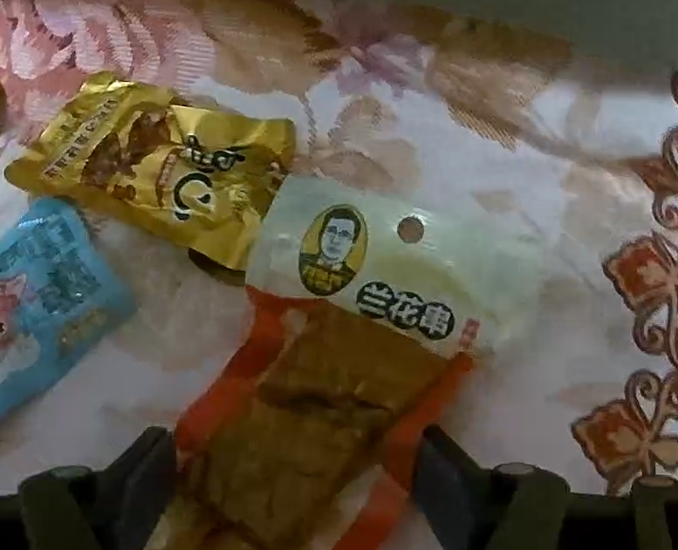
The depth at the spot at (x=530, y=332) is 17.3cm.
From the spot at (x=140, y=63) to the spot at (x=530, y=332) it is 17.5cm.
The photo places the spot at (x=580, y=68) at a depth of 17.1cm.
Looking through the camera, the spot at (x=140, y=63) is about 23.5cm away.
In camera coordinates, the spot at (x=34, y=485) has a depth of 8.4cm.
